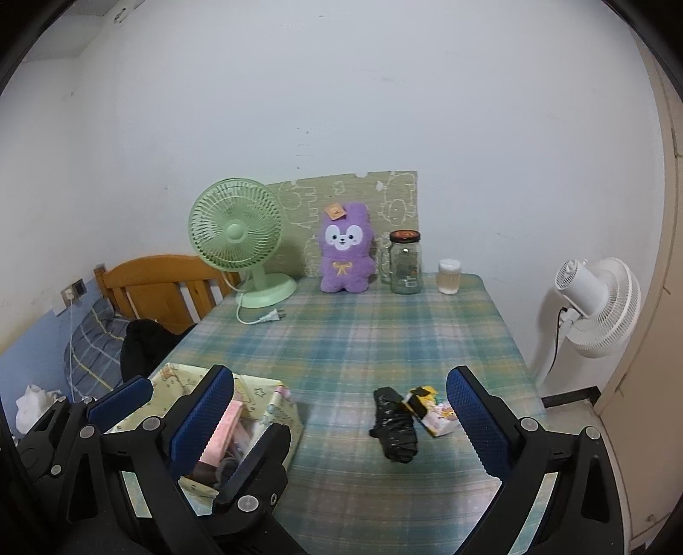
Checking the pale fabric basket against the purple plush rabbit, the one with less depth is the pale fabric basket.
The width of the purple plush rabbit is 12.6 cm.
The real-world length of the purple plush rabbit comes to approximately 22.5 cm.
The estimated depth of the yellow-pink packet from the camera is 27.9 cm.
